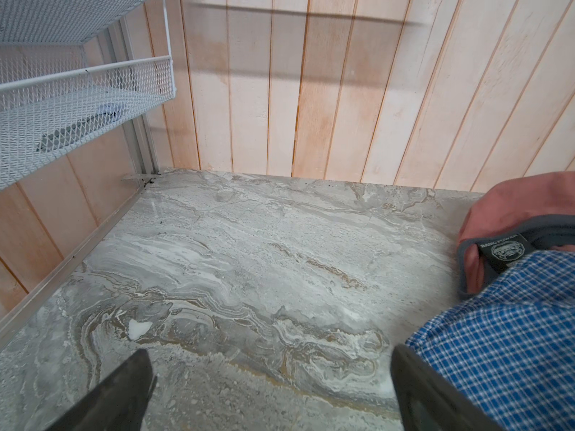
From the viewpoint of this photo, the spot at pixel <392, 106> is 41.2 centimeters away.
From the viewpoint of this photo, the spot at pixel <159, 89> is 29.9 centimeters away.
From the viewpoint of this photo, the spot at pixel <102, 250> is 28.2 centimeters away.
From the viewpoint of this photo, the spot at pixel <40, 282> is 28.3 centimeters away.
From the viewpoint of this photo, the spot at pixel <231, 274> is 26.9 centimeters away.
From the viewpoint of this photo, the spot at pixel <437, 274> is 29.6 centimeters away.
